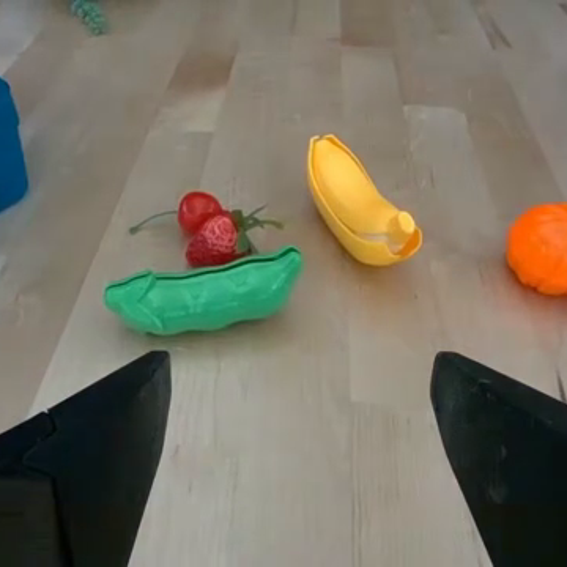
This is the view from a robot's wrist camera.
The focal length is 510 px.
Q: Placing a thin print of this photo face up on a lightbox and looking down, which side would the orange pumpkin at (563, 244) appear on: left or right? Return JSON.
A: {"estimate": "right"}
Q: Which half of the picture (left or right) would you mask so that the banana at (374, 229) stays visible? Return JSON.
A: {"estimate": "left"}
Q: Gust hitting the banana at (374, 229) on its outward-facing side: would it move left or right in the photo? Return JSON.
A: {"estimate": "left"}
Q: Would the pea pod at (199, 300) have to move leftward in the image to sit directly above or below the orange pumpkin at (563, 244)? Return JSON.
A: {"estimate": "no"}
